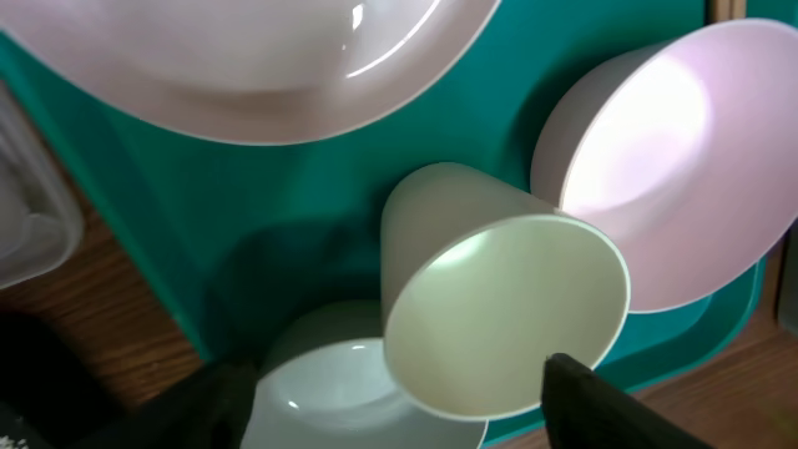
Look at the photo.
[request] Would the white bowl at (237, 70) appear on the right or left if this photo were shown unmirrored?
[reply] Left.
[request] Ignoring the half of the frame that the part of the teal tray at (245, 222) is in, which half remains to look at, left or right?
[reply] Right.
